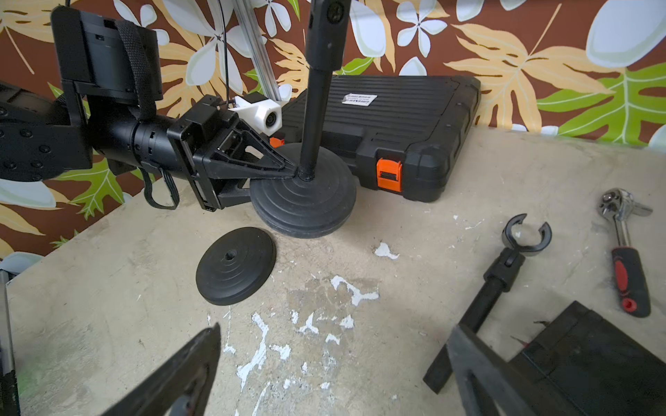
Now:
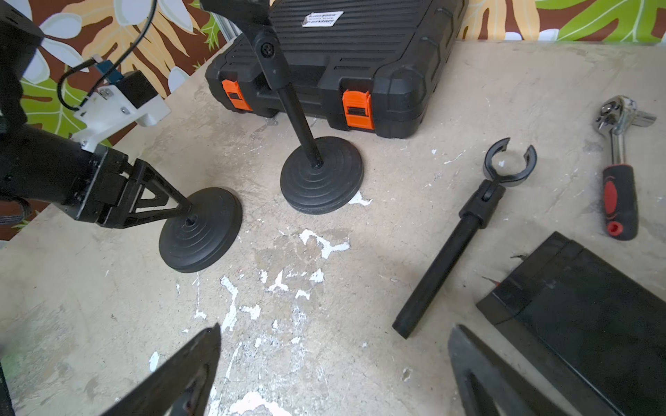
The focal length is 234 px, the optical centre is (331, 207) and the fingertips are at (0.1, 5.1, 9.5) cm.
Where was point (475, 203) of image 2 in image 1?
[499, 267]
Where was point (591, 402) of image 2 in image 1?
out of view
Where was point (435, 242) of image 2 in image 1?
[461, 301]
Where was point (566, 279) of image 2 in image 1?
[591, 347]
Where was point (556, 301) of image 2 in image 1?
[583, 366]
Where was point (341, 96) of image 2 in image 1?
[375, 163]
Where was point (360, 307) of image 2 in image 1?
[390, 357]
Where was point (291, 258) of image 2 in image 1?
[322, 301]
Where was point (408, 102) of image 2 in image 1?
[435, 174]
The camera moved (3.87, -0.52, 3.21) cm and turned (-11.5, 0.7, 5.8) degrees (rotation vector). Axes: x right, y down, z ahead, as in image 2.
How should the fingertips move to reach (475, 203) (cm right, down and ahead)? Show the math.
In image 1: (499, 267)
Lens distortion: small
Without the rotation = (499, 267) rotated by (11.5, -0.7, -5.8) degrees = (494, 202)
Shift in x = 494 - 475 = 19 px
Pixels from centre = 494 - 331 = 163 px
Depth = (focal length * move right - pixels from centre * move ahead) / shift = (234 * 3.87 - 163 * 3.21) / 19 = (905.58 - 523.23) / 19 = 382.35 / 19 = 20.1 cm
Right of the camera = (x - centre x) * depth / focal length = (475 - 331) * 20.1 / 234 = 12.4 cm
Down from the camera = (y - centre y) * depth / focal length = (203 - 207) * 20.1 / 234 = -0.3 cm
Offset = (right, down, depth) - fingertips = (12.4, -0.3, 20.1) - (0.1, 5.1, 9.5) = (12.3, -5.4, 10.6) cm
Between the fingers? no
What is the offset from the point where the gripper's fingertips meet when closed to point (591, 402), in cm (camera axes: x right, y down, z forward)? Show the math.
In image 1: out of view, so can't triangulate
Depth ≈ 13.6 cm
Right of the camera ≈ 15.2 cm
Down from the camera ≈ 10.6 cm
Offset = (right, down, depth) - fingertips = (15.2, 10.6, 13.6) - (0.1, 5.1, 9.5) = (15.1, 5.5, 4.1) cm
Between the fingers? no
